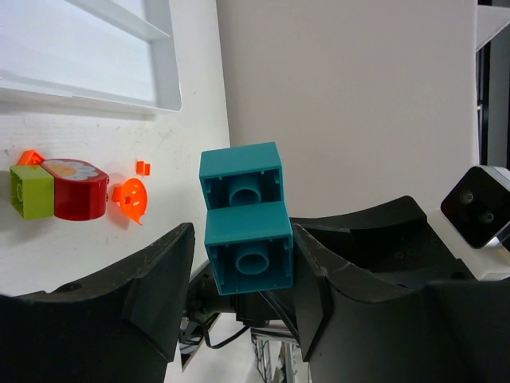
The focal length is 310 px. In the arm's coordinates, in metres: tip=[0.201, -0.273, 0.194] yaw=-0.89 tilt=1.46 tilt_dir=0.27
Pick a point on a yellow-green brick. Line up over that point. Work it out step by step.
Yellow-green brick: pixel (33, 185)
Going straight down, the gripper lands: left of the image
Error right in the image ~ 0.015 m
Error up in the image ~ 0.041 m
Image right, in the arm's axes = (cos(yaw), sin(yaw)) = (cos(-0.89), sin(-0.89)) = (0.629, -0.777)
Image up, in the arm's axes = (-sin(yaw), cos(yaw)) = (0.777, 0.629)
Move = error right * image right + error up * image up = 0.015 * (0.629, -0.777) + 0.041 * (0.777, 0.629) = (0.041, 0.014) m
New position = tip + move = (0.201, -0.273) + (0.041, 0.014) = (0.242, -0.259) m
Length of the move = sqrt(0.041**2 + 0.014**2) = 0.043 m
Lined up already (within 0.02 m)? 0.043 >= 0.02, so no
